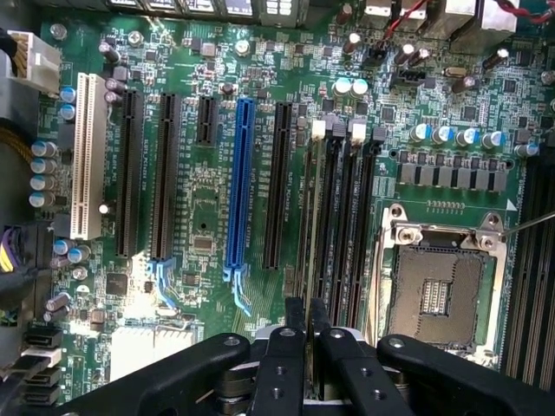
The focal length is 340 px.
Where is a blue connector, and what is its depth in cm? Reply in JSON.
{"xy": [241, 182], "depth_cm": 18.0}
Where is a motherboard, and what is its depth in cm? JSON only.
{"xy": [209, 199], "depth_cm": 18.9}
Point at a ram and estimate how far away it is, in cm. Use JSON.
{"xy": [312, 217], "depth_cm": 18.7}
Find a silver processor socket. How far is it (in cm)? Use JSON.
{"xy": [438, 287], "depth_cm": 19.4}
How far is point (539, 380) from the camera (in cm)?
19.8
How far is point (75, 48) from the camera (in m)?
0.182
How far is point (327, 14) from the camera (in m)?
0.183
